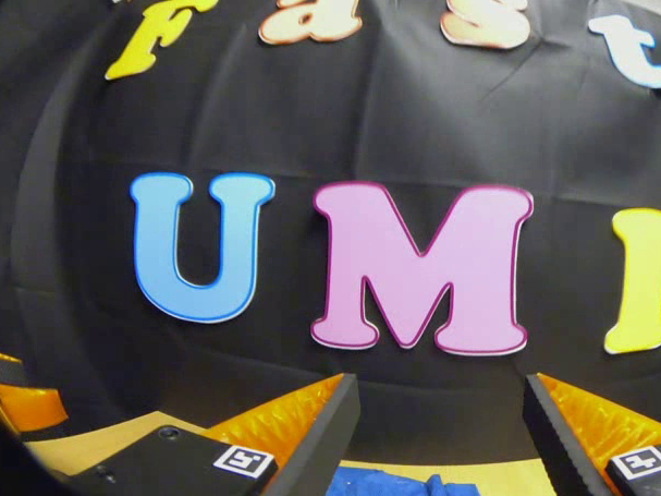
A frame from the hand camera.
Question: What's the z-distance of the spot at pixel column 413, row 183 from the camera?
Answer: Roughly 0.554 m.

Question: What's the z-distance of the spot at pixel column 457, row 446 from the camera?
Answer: Roughly 0.536 m.

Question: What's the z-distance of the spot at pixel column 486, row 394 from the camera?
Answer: Roughly 0.520 m.

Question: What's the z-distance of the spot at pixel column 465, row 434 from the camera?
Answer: Roughly 0.532 m.

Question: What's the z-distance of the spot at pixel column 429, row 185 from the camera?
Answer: Roughly 0.546 m.

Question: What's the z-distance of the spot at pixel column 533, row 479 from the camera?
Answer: Roughly 0.448 m.

